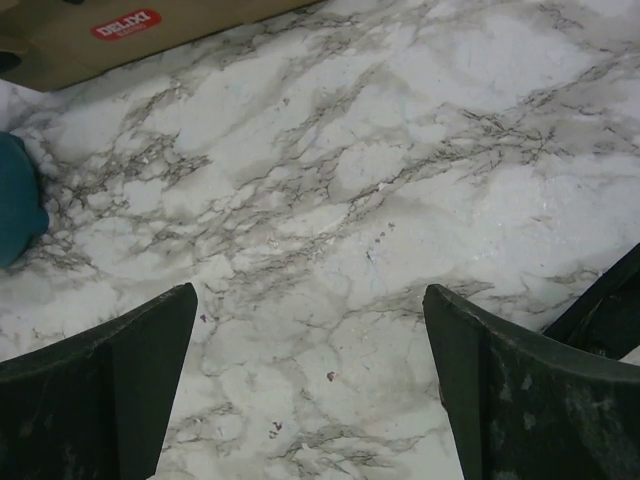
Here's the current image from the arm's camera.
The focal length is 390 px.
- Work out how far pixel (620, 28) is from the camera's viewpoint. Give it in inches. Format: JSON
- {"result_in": 12.1}
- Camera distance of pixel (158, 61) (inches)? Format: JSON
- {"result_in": 17.9}
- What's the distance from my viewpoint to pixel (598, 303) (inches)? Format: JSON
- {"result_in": 10.2}
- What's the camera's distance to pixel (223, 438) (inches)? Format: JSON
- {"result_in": 16.3}
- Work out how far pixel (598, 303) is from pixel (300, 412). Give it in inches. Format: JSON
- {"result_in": 10.8}
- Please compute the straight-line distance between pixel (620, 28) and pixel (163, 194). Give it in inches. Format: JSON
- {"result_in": 17.9}
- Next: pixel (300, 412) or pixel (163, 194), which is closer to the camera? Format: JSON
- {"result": "pixel (300, 412)"}
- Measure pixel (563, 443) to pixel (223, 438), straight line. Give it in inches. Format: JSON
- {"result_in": 16.4}
